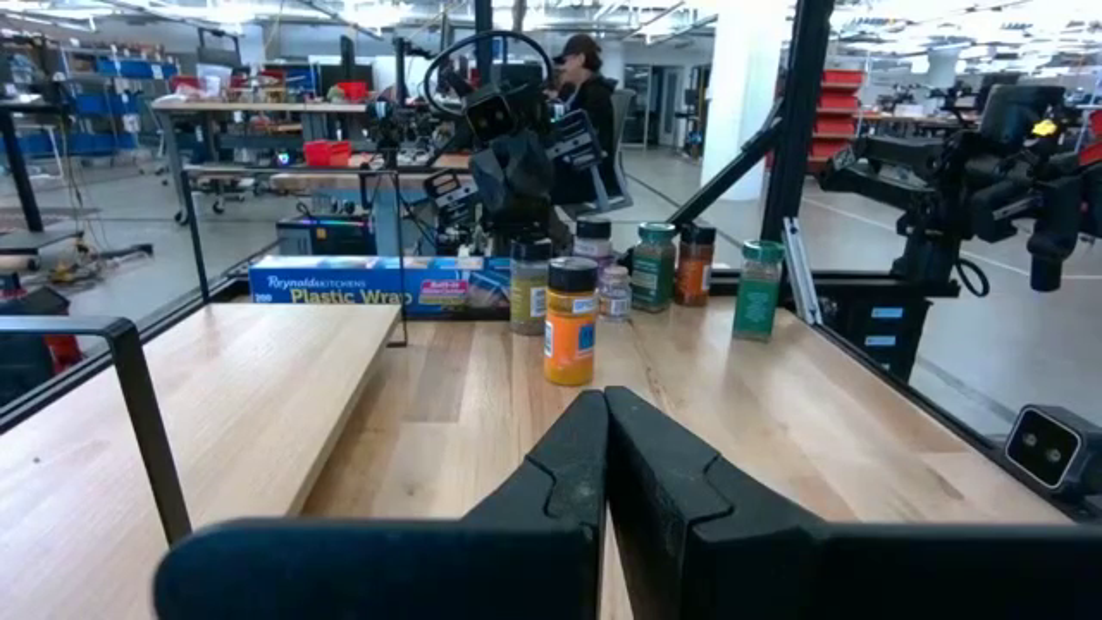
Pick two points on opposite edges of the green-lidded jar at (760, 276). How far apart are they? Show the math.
Actual size ≈ 10.5 cm
Opposite edges: (753, 338), (764, 242)
Size in pixels = √((764 - 753)² + (338 - 242)²) = 97 px
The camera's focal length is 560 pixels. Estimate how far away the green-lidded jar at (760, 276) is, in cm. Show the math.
Distance from the camera = focal length × actual size / size in pixels = 560 × 10.5 / 97 = 60.6 cm
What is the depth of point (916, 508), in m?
0.348
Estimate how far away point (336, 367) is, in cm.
43.1
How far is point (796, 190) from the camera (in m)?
0.697
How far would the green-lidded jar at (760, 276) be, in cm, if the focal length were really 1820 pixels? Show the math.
Distance from the camera = focal length × actual size / size in pixels = 1820 × 10.5 / 97 = 197.0 cm
